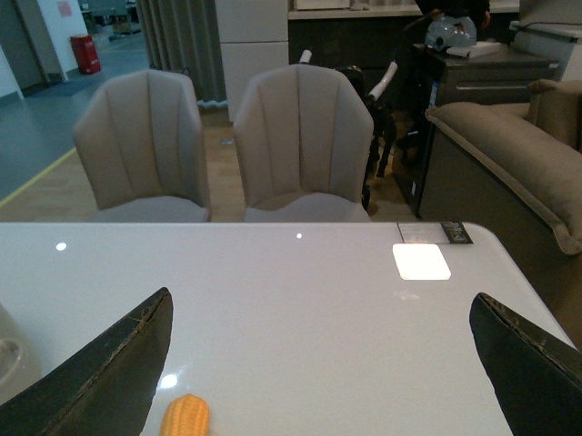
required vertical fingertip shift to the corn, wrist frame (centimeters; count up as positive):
-28.2
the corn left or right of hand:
left
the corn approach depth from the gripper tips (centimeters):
13.8
